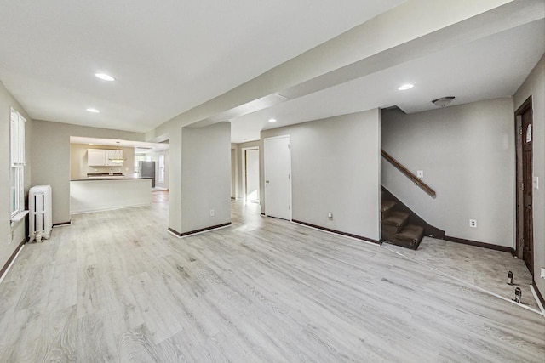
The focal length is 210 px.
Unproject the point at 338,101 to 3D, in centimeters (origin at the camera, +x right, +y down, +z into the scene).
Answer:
(97, -118, 317)

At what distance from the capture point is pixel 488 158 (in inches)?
130

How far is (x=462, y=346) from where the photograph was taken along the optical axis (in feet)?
5.03

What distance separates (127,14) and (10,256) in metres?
3.53

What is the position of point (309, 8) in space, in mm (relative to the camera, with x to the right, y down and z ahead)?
(233, -1091, 1350)

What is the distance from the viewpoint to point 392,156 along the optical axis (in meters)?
4.29

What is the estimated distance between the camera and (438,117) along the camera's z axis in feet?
12.1

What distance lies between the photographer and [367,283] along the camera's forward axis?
93.5 inches

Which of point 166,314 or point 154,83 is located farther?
point 154,83

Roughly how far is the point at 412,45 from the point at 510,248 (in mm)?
3660

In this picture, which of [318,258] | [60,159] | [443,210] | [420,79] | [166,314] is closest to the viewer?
[166,314]

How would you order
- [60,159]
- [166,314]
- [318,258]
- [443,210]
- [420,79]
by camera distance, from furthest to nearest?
[60,159], [443,210], [318,258], [420,79], [166,314]

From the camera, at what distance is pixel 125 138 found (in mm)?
5508

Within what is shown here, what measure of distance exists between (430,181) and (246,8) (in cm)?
404

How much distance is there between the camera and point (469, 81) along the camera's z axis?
2473mm

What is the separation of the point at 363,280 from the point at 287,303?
0.97 metres

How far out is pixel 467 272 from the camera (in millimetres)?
2588

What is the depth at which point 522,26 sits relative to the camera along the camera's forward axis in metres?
1.53

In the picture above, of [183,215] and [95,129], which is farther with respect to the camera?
[95,129]

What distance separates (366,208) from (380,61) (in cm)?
267

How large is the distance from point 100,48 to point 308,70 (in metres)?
1.75

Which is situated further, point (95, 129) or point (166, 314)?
point (95, 129)

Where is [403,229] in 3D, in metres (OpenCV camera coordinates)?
(2.26, 0.84, 3.72)
